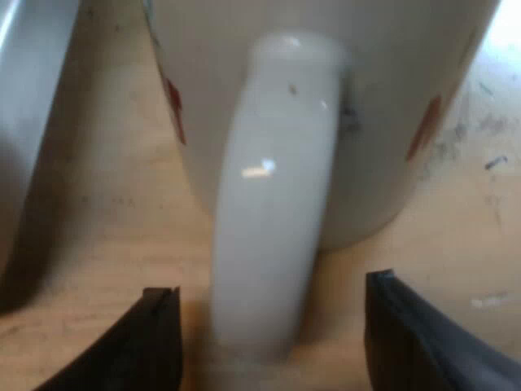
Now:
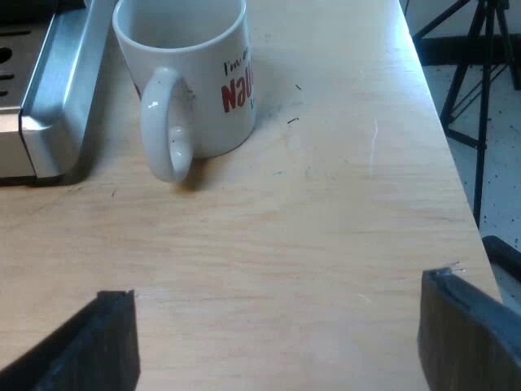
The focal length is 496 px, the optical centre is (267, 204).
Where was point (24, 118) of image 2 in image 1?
out of view
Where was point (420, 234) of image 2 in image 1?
out of view
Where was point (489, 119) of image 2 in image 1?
out of view
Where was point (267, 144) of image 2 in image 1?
[452, 221]
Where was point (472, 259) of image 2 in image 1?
out of view
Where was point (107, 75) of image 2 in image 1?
[88, 48]
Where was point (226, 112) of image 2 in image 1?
[408, 159]
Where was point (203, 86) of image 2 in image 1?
[393, 97]
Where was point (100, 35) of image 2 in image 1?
out of view
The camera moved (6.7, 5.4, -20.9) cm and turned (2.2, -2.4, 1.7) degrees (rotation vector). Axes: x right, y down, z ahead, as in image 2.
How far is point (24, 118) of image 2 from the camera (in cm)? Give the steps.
In image 1: out of view, so can't triangulate
Depth ≈ 31.6 cm
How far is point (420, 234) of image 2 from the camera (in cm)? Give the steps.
In image 1: out of view, so can't triangulate
Depth ≈ 32.0 cm
